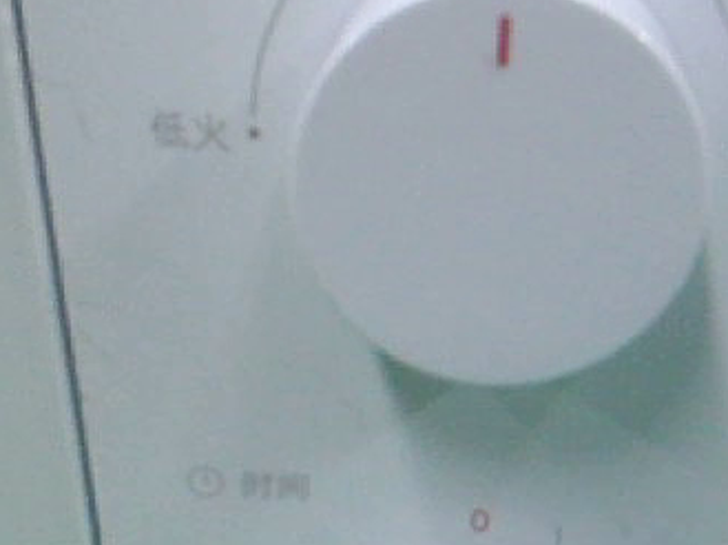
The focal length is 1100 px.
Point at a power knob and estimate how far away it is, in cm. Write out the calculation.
Position in the image: (496, 162)
Opposite edges: (384, 18), (616, 350)
Size in pixels = sqrt((616 - 384)^2 + (350 - 18)^2) = 405 px
True size ≈ 3.5 cm
Depth = focal length * true size / size in pixels = 1100 * 3.5 / 405 = 9.5 cm
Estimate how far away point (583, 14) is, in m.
0.088
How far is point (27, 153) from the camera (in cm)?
10.7
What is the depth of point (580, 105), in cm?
9.1
